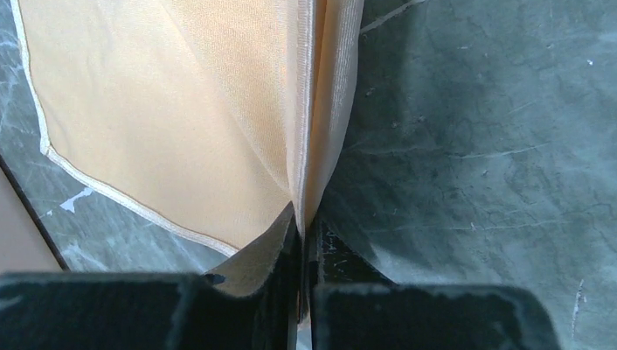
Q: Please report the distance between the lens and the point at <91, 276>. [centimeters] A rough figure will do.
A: 4 cm.
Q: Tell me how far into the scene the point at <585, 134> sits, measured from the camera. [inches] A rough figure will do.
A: 4 in.
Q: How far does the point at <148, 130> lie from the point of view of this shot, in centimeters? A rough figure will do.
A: 20 cm.
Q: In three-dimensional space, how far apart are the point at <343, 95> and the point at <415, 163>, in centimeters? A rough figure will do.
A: 3 cm.
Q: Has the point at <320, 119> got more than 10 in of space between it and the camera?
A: No.
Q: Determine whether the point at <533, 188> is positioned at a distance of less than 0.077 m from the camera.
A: No.
